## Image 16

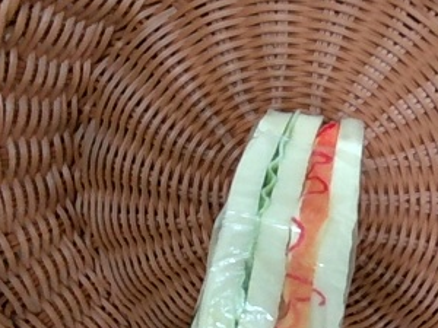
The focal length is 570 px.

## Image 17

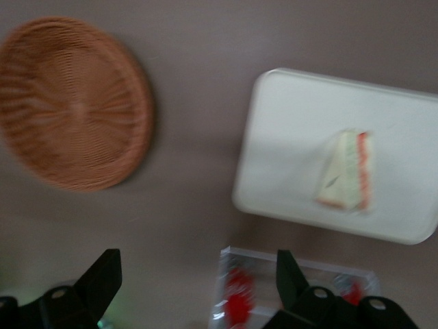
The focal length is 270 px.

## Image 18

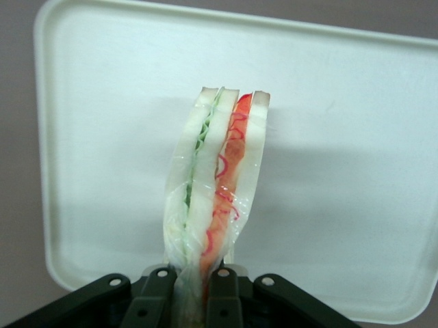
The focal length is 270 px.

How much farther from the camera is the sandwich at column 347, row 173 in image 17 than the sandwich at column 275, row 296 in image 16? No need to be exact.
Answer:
0.29 m
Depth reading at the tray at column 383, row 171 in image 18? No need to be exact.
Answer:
roughly 0.24 m
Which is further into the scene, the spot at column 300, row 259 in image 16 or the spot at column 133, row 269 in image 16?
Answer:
the spot at column 133, row 269 in image 16
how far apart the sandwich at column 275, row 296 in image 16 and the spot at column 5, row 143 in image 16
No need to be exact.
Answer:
roughly 0.15 m
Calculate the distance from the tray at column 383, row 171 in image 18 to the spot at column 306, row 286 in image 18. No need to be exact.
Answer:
roughly 0.14 m
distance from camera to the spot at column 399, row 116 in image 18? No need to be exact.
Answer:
roughly 0.23 m
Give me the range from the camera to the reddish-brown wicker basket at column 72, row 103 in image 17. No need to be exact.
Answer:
roughly 0.50 m
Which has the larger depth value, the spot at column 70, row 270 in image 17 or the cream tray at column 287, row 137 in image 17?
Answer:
the spot at column 70, row 270 in image 17
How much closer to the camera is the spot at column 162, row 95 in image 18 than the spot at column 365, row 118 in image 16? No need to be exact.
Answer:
0.04 m
